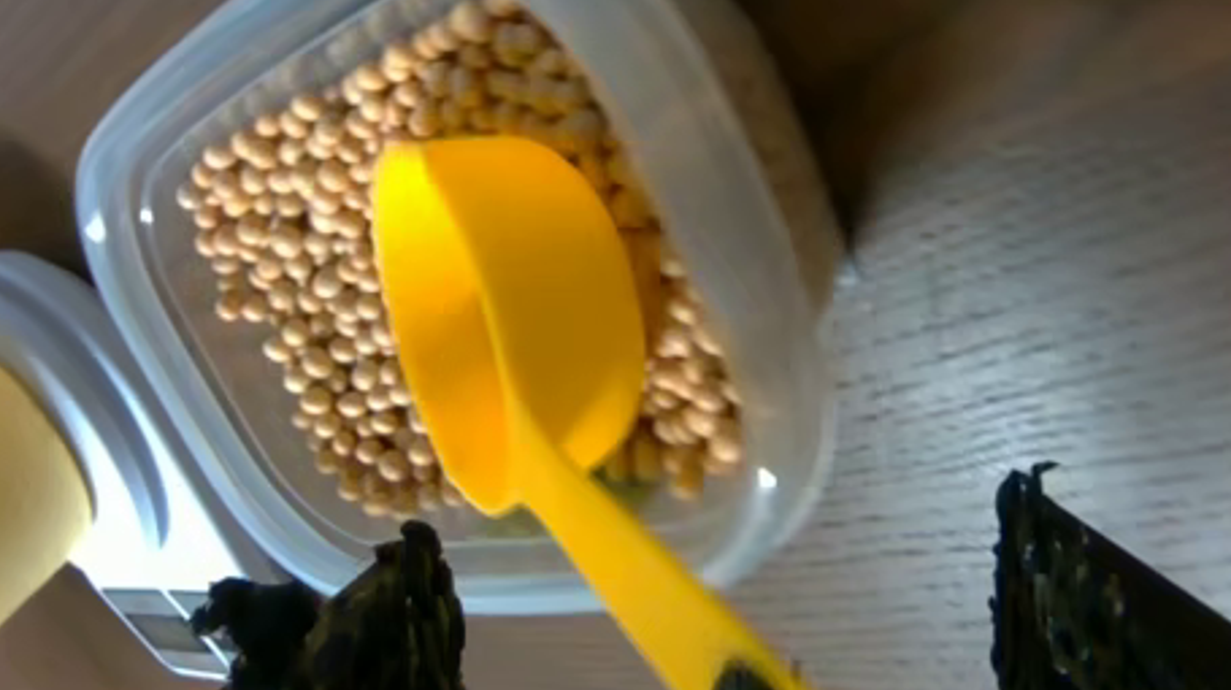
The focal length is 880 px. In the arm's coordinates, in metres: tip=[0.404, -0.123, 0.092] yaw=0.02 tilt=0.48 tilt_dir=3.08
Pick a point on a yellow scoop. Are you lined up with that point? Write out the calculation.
Yellow scoop: at (501, 253)
Going straight down, the gripper lands at: (808, 445)
Error right in the image ≈ -0.051 m
Error up in the image ≈ 0.020 m
Image right, in the arm's axes = (cos(yaw), sin(yaw)) = (cos(0.02), sin(0.02)) = (1.000, 0.020)
Image up, in the arm's axes = (-sin(yaw), cos(yaw)) = (-0.020, 1.000)
Move = error right × image right + error up × image up = -0.051 × (1.000, 0.020) + 0.020 × (-0.020, 1.000) = (-0.051, 0.019) m
New position = tip + move = (0.404, -0.123) + (-0.051, 0.019) = (0.353, -0.104) m
Length of the move = √((-0.051)² + 0.019²) = 0.054 m
Lined up (within 0.02 m)? 0.054 ≥ 0.02, so no
